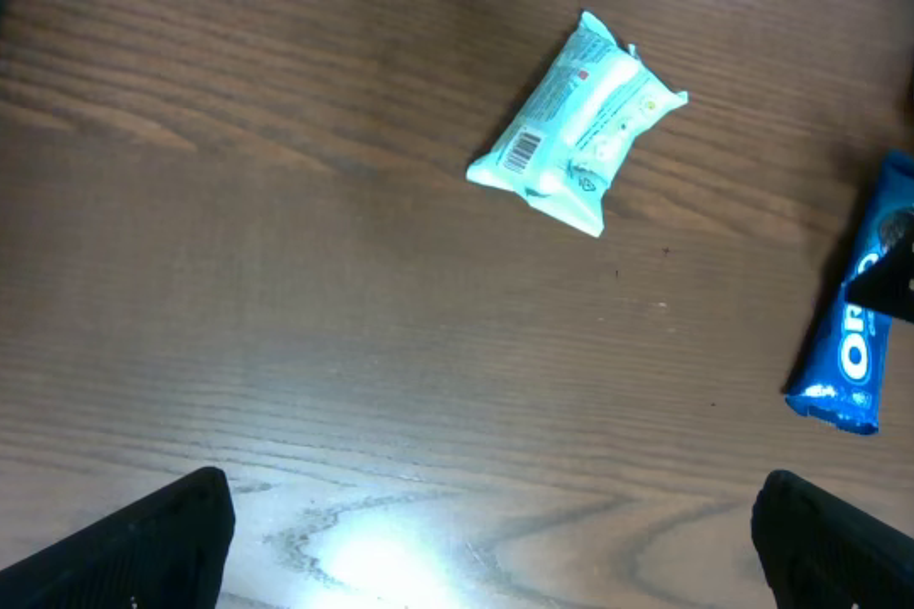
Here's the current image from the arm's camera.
Before grasping the barcode, should you move the gripper right? (Y/N)

Y

How far to the side of the end effector does the blue packet near [833, 395] lie? No need to be exact.

9 inches to the right, approximately.

Looking through the wrist camera, do I go up or down to face the barcode head-on?

Up, as the camera sees it.

If the end effector travels 14 inches straight along where it's pointed, does it stop short of the blue packet near [833, 395]? (Y/N)

N

Would a 4.4 inches advance of the TCP along its approach vector fall short of the barcode? (Y/N)

Y

